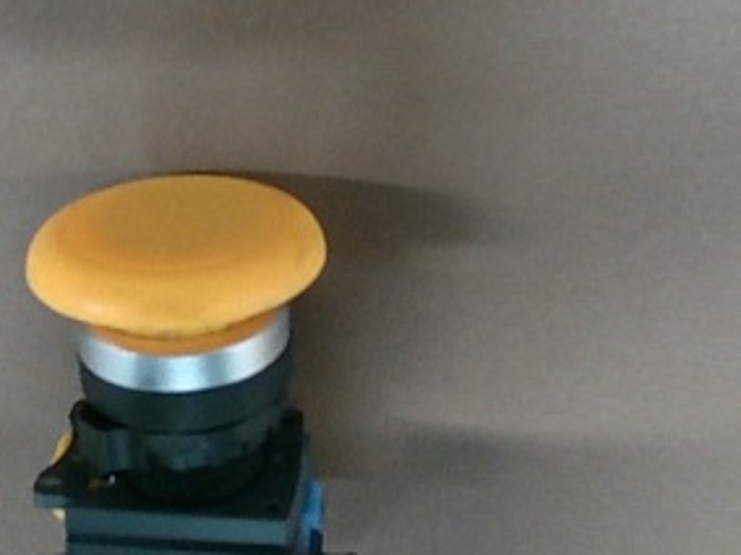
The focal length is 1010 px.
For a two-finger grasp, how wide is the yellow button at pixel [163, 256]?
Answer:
~0.039 metres
